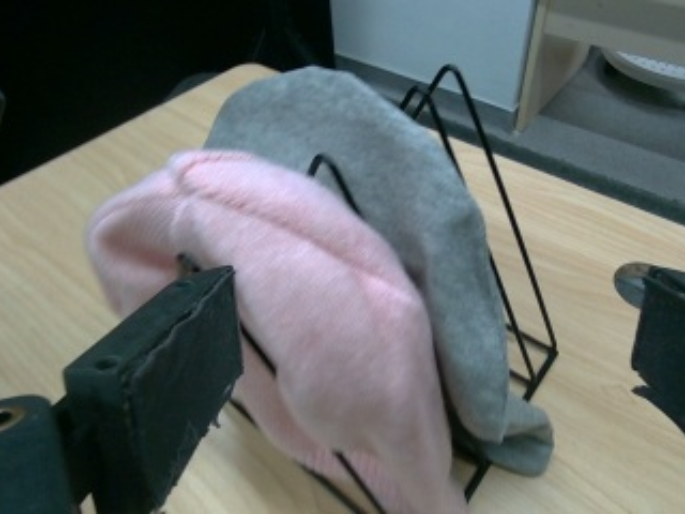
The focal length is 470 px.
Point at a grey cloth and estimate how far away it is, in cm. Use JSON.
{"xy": [305, 112], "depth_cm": 19.2}
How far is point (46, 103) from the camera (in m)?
1.288
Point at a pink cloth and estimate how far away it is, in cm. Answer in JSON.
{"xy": [223, 208], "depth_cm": 14.2}
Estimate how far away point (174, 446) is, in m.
0.069
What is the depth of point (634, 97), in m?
1.637
